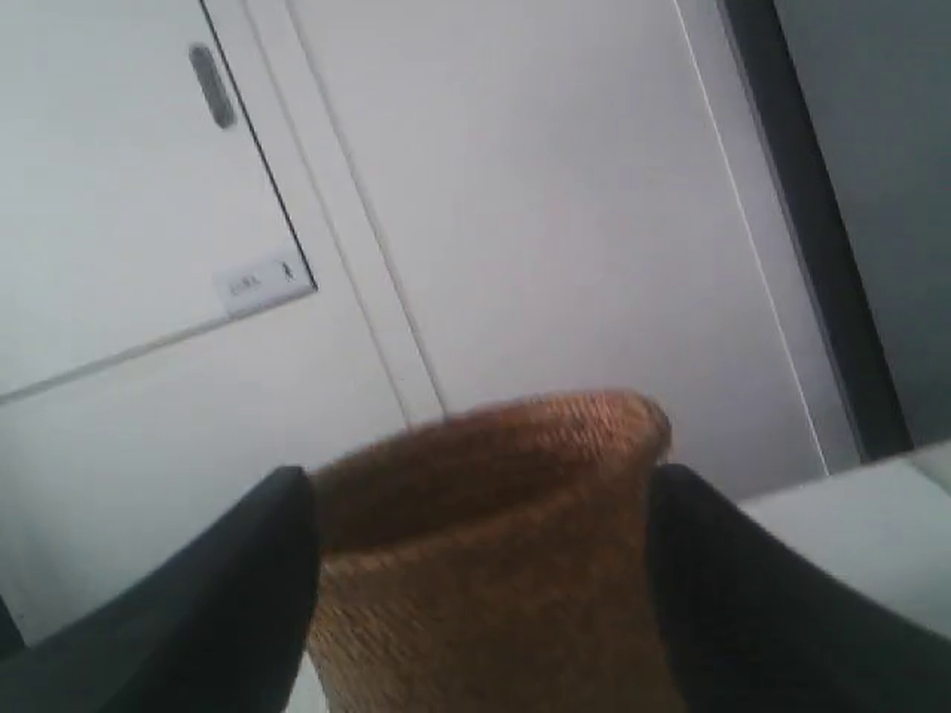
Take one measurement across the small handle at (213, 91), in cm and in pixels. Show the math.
Real size: about 13.3 cm
Opposite edges: (195, 44), (228, 126)
Size in the image = sqrt((228 - 195)^2 + (126 - 44)^2) = 88 px
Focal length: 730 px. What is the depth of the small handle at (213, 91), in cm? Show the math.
Depth = focal length * real size / size in the image = 730 * 13.3 / 88 = 110.3 cm
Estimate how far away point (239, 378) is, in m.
1.27
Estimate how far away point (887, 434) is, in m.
1.11
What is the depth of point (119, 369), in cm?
128.1
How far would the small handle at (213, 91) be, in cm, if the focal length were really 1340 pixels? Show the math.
Depth = focal length * real size / size in the image = 1340 * 13.3 / 88 = 202.5 cm
